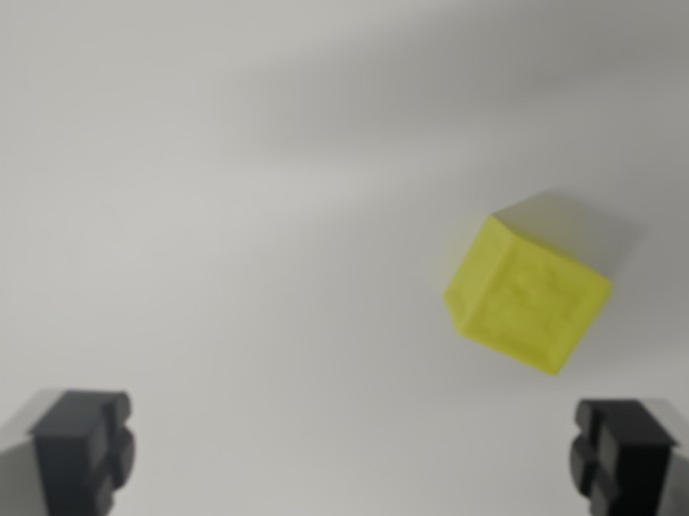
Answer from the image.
Query: camera to point (x=578, y=212) distance pls
Use millimetres. Roughly is fine. Digits only.
Result: 308
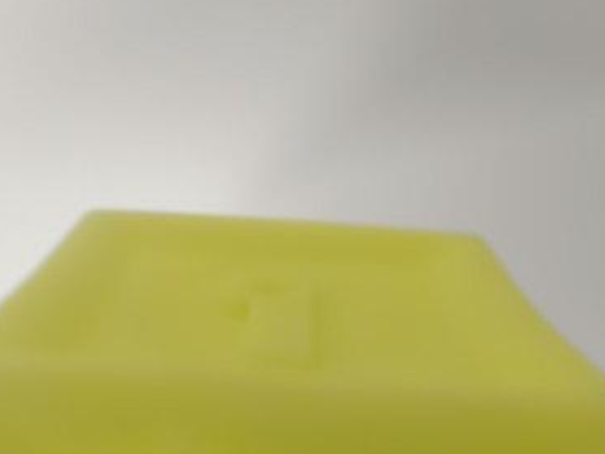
Query: camera to point (x=230, y=2) distance pls
Use millimetres. Roughly is fine. Digits only.
Result: 220
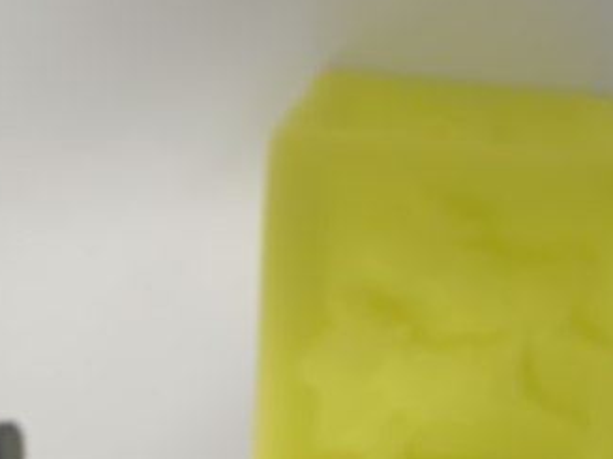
Query: camera to point (x=492, y=458) distance pls
Use millimetres. Roughly is fine. Digits only.
Result: 131
